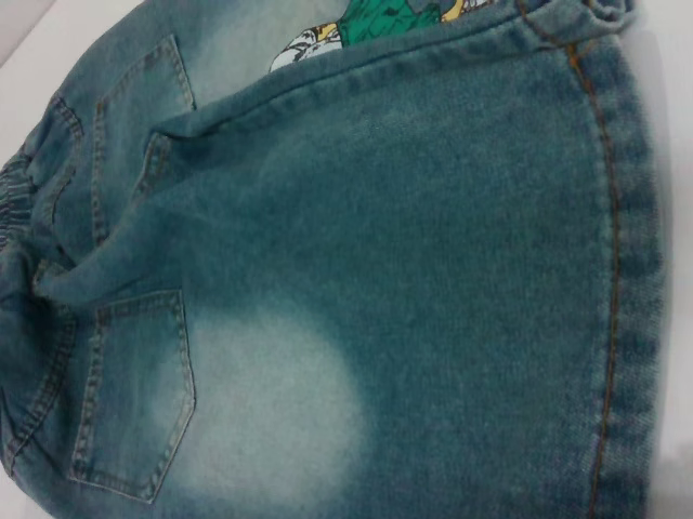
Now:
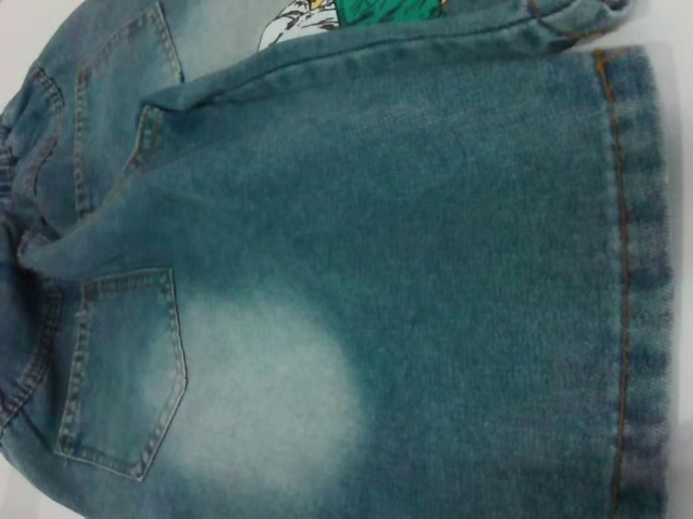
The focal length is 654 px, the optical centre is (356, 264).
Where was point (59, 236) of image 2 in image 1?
[74, 264]
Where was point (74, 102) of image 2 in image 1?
[92, 132]
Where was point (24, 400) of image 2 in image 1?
[35, 427]
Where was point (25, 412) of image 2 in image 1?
[36, 439]
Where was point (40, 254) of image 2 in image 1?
[55, 283]
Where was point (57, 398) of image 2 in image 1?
[69, 424]
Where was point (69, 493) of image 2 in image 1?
out of view
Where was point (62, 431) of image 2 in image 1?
[75, 457]
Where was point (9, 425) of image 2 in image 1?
[20, 453]
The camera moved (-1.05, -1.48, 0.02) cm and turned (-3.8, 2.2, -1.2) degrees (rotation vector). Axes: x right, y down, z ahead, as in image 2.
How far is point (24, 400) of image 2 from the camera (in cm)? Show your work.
Match in image 1: (35, 427)
Lens distortion: small
Corrected for the turn = (35, 427) rotated by (3.8, -2.2, 1.2) degrees = (5, 377)
Disparity in y = 377 - 400 = -23 px
Pixels from centre = 377 - 264 = 113 px
Depth = (focal length * move down - pixels from centre * move ahead) / disparity = (654 * (-1.48) - 113 * 0.02) / (-23) = (-967.92 - 2.26) / (-23) = -970.18 / (-23) = 42.2 cm
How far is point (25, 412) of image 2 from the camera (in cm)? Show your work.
Match in image 1: (36, 439)
Lens distortion: small
Corrected for the turn = (36, 439) rotated by (3.8, -2.2, 1.2) degrees = (6, 389)
Disparity in y = 389 - 412 = -23 px
Pixels from centre = 389 - 264 = 125 px
Depth = (focal length * move down - pixels from centre * move ahead) / disparity = (654 * (-1.48) - 125 * 0.02) / (-23) = (-967.92 - 2.5) / (-23) = -970.42 / (-23) = 42.2 cm
